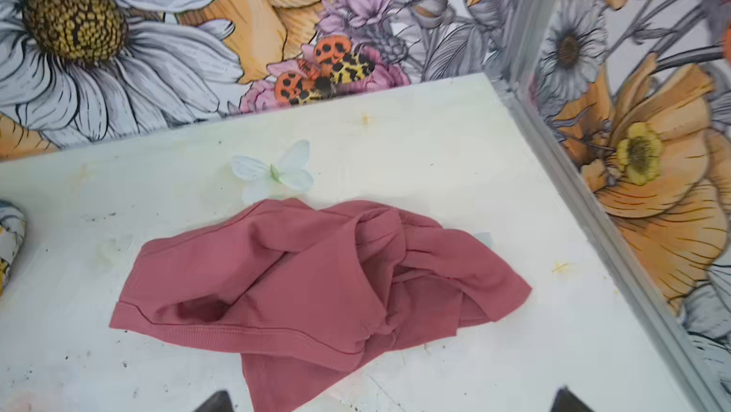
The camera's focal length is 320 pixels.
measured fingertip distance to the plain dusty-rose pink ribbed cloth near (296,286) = 0.21 m
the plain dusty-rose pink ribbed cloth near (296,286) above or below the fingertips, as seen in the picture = above
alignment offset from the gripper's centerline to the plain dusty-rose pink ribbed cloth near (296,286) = left: 0.08 m, down: 0.09 m
